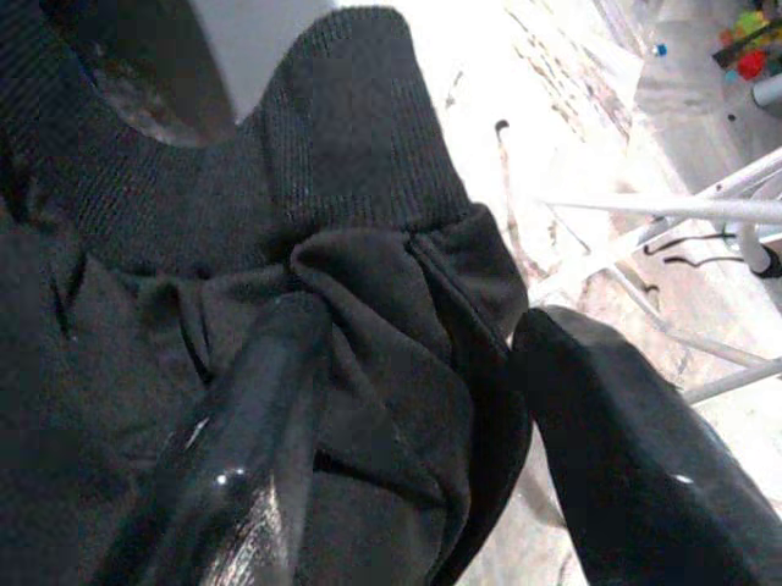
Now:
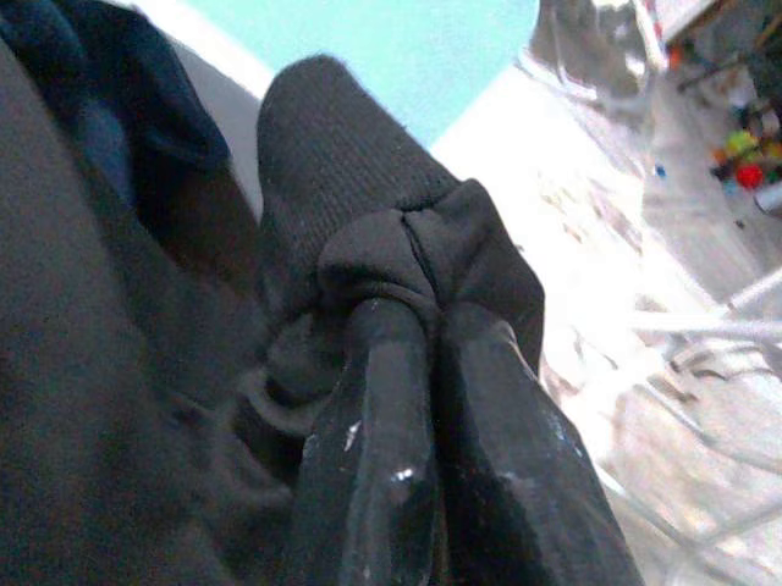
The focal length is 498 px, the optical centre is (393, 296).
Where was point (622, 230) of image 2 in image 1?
[612, 112]
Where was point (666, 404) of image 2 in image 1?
[630, 289]
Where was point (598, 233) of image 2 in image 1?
[587, 113]
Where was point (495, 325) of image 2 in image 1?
on the gripper
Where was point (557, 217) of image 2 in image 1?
[546, 91]
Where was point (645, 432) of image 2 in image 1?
[606, 316]
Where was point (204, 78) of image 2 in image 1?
out of view
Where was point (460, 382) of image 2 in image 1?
on the gripper
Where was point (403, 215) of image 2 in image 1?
moved
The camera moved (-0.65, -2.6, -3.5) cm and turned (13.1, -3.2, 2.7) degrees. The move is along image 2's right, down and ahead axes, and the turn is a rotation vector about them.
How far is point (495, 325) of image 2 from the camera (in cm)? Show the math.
In image 1: it moves with the camera, so can't triangulate
Estimated depth ≈ 7.3 cm
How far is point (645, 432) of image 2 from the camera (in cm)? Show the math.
In image 1: (606, 316)
Lens distortion: small
Corrected for the turn = (606, 316) rotated by (-13.1, 3.2, -2.7) degrees = (651, 424)
Shift in y = 424 - 432 = -8 px, too small to triangulate
Estimated depth ≈ 95.6 cm
